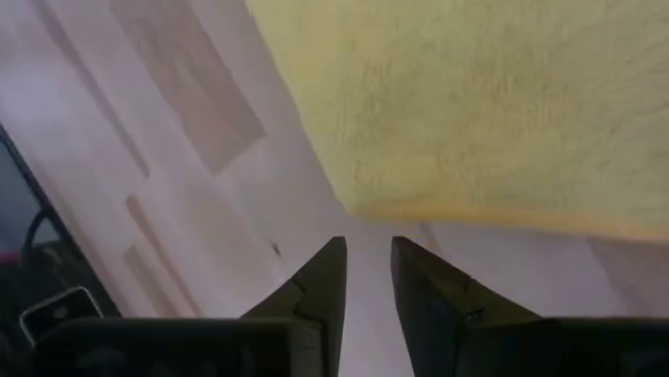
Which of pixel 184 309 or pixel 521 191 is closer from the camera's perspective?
pixel 521 191

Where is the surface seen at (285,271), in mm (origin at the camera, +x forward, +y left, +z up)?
(171, 25, -40)

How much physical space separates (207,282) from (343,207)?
0.375 ft

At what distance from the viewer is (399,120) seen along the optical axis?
0.120 m

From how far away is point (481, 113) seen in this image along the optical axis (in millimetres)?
108

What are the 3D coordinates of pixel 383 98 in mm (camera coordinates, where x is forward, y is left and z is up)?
(121, -17, 33)

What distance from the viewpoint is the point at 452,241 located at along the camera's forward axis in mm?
125

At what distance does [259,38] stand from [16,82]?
0.745ft

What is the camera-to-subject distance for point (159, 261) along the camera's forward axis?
0.226 m

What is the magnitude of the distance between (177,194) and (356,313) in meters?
0.121

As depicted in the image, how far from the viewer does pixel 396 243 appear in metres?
0.103

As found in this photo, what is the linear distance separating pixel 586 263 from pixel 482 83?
66 mm

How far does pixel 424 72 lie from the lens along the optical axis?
0.367 ft

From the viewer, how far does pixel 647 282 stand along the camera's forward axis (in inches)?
3.95

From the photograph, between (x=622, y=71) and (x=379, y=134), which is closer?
(x=622, y=71)

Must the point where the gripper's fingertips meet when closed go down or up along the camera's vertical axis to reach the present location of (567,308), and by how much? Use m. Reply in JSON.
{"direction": "down", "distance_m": 0.021}

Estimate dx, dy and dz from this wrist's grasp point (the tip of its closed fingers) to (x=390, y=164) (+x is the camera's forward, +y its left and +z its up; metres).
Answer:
(0.017, -0.010, 0.028)

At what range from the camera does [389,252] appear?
0.140m

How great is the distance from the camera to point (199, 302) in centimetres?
21.8

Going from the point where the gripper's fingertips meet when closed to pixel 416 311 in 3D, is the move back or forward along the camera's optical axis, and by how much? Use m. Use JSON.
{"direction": "back", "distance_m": 0.026}

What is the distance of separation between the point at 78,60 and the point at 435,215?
22.2cm

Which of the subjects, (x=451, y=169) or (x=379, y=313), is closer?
(x=451, y=169)

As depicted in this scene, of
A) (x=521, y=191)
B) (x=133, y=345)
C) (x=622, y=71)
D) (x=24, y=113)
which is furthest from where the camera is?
(x=24, y=113)

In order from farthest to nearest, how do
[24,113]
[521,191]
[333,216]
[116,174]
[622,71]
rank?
[24,113]
[116,174]
[333,216]
[521,191]
[622,71]

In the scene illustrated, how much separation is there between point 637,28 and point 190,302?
24.8 cm

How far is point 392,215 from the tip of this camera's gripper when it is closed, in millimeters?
27

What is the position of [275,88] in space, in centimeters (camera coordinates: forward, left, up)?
(14.1, 2.5, 4.3)
